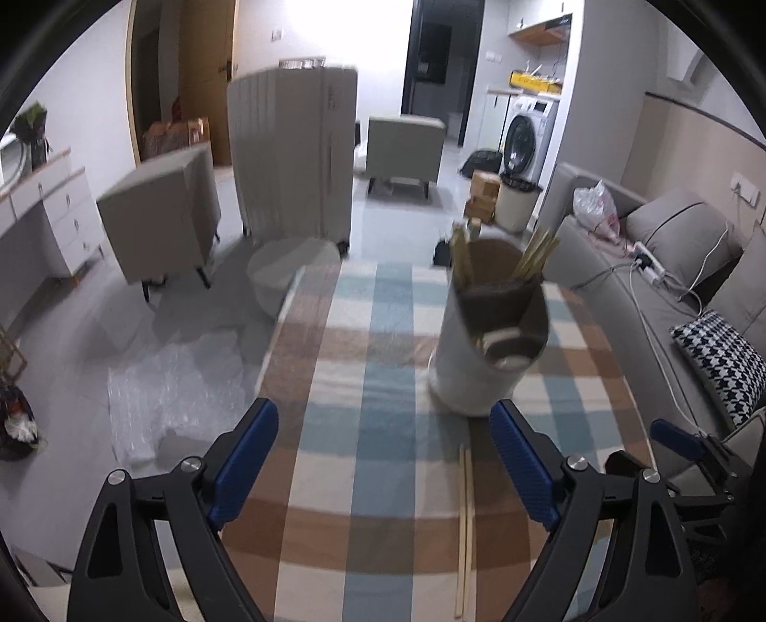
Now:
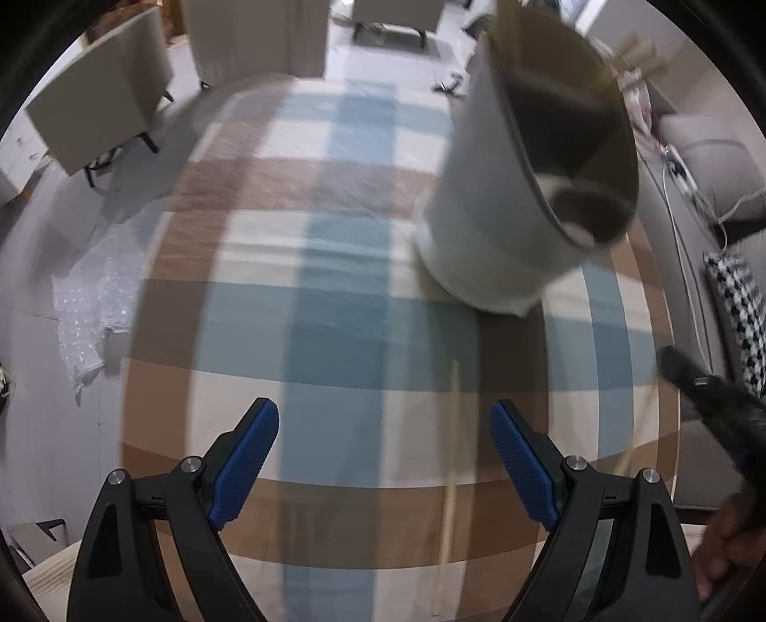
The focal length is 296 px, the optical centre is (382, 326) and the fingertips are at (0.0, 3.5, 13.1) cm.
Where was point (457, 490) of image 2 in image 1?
[465, 520]
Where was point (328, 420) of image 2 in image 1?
[383, 478]
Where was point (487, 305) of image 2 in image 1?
[472, 412]
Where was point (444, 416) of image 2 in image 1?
[453, 475]
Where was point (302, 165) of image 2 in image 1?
[356, 333]
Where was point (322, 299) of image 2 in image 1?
[376, 414]
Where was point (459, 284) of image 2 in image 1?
[454, 402]
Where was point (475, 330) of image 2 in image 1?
[467, 428]
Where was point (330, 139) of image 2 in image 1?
[371, 314]
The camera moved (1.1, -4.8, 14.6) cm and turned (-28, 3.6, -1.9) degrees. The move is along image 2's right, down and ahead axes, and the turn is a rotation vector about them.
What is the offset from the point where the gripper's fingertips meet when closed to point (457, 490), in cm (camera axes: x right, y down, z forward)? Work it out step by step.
Same point in image 1: (465, 520)
Lens distortion: too large to triangulate
Depth ≈ 16.9 cm
Right of the camera ≈ 5.0 cm
Down from the camera ≈ 10.8 cm
Offset = (right, down, depth) − fingertips = (5.0, 10.8, 16.9) − (0.0, 3.5, 13.1) = (5.0, 7.3, 3.8) cm
Is that point where the fingertips would close? no
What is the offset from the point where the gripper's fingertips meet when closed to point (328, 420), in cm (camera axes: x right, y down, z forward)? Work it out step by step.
Same point in image 1: (383, 478)
Lens distortion: too large to triangulate
Depth ≈ 17.1 cm
Right of the camera ≈ -3.2 cm
Down from the camera ≈ 5.7 cm
Offset = (right, down, depth) − fingertips = (-3.2, 5.7, 17.1) − (0.0, 3.5, 13.1) = (-3.2, 2.2, 4.0) cm
Is that point where the fingertips would close? no
